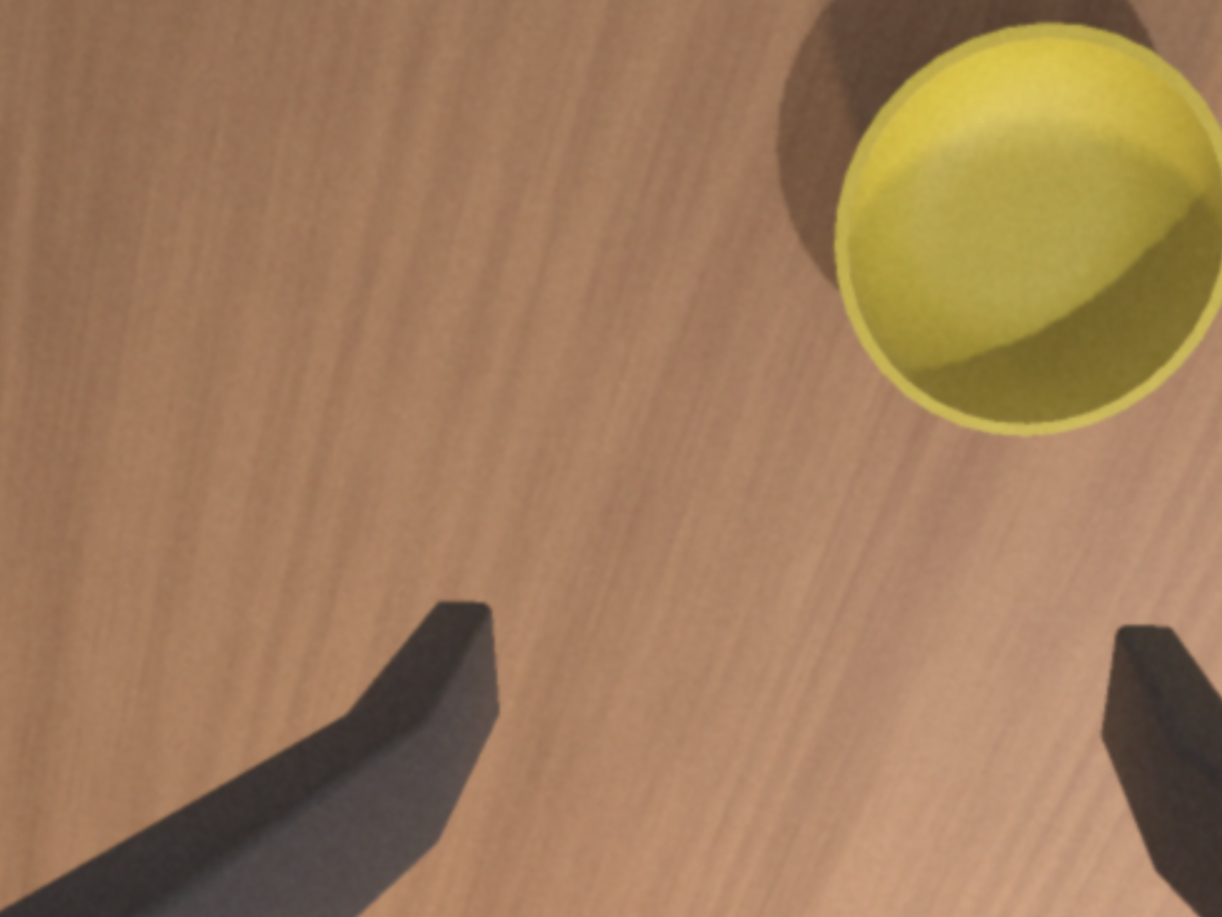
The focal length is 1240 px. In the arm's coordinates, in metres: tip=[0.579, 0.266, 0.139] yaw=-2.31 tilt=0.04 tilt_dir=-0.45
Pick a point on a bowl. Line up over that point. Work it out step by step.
Bowl: pixel (1038, 228)
Spot straight below the gripper: (818, 378)
Error right in the picture ~ 0.056 m
Error up in the picture ~ 0.043 m
Picture right, in the arm's axes = (cos(yaw), sin(yaw)) = (cos(-2.31), sin(-2.31)) = (-0.674, -0.739)
Picture up, in the arm's axes = (-sin(yaw), cos(yaw)) = (0.739, -0.674)
Move = error right * picture right + error up * picture up = 0.056 * (-0.674, -0.739) + 0.043 * (0.739, -0.674) = (-0.006, -0.070) m
Target = tip + move = (0.579, 0.266) + (-0.006, -0.070) = (0.573, 0.196) m
Distance to move = sqrt((-0.006)**2 + (-0.070)**2) = 0.070 m
Lined up already (within 0.02 m)? 0.070 >= 0.02, so no
